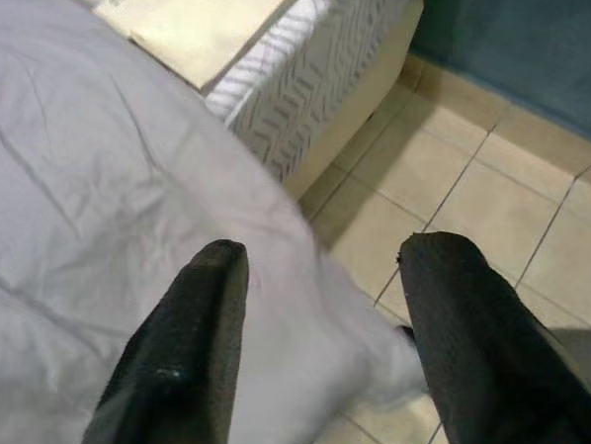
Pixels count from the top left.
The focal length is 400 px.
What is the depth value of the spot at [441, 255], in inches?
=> 3.3 in
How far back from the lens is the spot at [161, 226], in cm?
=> 34.7 cm
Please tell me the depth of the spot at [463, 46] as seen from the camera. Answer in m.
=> 0.783 m
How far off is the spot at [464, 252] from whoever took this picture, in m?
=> 0.085 m
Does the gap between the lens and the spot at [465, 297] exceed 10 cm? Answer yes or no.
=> no
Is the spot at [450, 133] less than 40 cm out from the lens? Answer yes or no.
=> no
